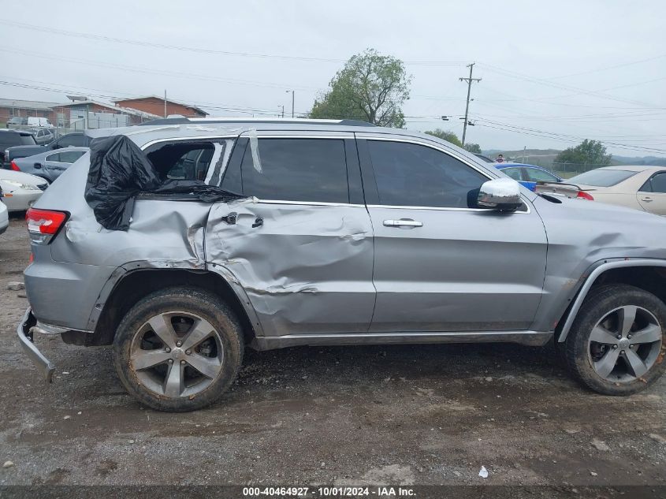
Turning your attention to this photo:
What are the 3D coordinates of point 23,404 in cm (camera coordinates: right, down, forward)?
(-209, 104, 345)

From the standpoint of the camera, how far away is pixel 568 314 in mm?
3643

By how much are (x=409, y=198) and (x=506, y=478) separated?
180cm

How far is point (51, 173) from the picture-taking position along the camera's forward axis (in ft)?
41.2

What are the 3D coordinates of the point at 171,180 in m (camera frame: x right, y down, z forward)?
(-1.06, -0.45, 3.37)

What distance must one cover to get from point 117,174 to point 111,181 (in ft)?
0.18

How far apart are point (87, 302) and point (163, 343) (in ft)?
1.73

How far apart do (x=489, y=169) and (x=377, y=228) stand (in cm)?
97

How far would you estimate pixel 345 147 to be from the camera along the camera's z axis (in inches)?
139

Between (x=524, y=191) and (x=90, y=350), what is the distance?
3.71 meters

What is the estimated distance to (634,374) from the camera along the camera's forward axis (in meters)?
3.77

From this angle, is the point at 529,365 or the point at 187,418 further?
the point at 529,365

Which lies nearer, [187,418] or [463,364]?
[187,418]

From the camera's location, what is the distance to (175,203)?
10.6 feet

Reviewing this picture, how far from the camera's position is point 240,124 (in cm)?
360

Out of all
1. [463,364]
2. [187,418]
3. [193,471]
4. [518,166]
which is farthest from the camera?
[518,166]

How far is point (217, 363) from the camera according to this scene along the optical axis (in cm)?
334

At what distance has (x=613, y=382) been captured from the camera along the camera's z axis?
376cm

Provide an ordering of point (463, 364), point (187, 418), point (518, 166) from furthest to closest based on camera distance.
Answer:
1. point (518, 166)
2. point (463, 364)
3. point (187, 418)

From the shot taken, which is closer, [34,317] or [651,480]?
[651,480]

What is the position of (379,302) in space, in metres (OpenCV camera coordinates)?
(0.31, 0.35, 3.40)

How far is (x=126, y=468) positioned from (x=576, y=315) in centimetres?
311

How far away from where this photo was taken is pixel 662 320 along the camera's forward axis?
3.72 metres
